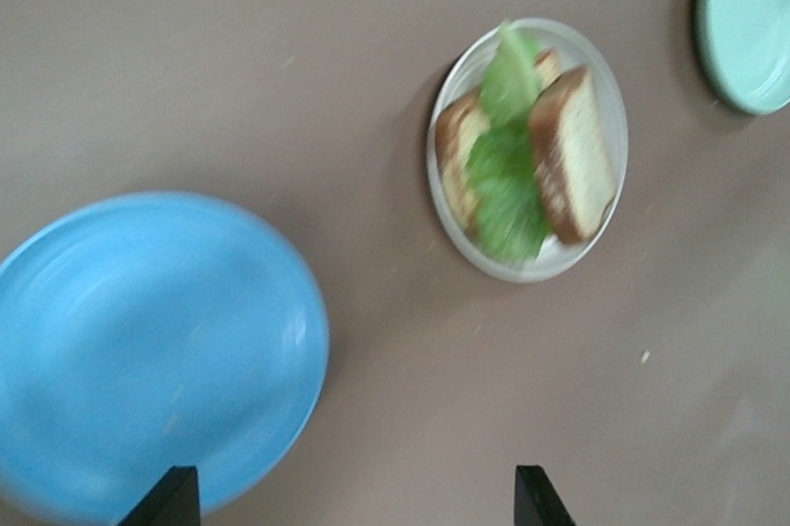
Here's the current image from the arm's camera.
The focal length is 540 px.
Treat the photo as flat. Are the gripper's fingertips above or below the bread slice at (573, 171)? The gripper's fingertips appear below the bread slice at (573, 171) in the photo.
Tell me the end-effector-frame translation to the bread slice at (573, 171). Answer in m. Shift 0.126 meters to the right, 0.112 meters up and 0.188 meters forward.
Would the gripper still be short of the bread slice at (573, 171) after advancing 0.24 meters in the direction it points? No
